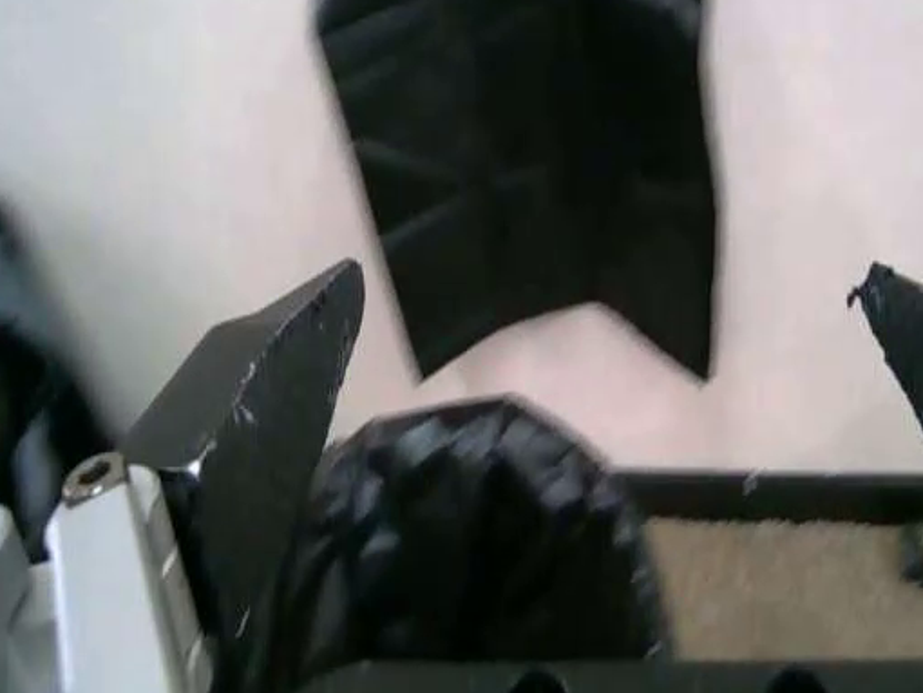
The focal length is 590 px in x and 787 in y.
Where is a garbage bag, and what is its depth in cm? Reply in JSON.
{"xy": [511, 0], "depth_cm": 41.9}
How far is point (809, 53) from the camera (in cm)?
41.8
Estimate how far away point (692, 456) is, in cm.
60.5
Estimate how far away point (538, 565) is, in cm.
37.9
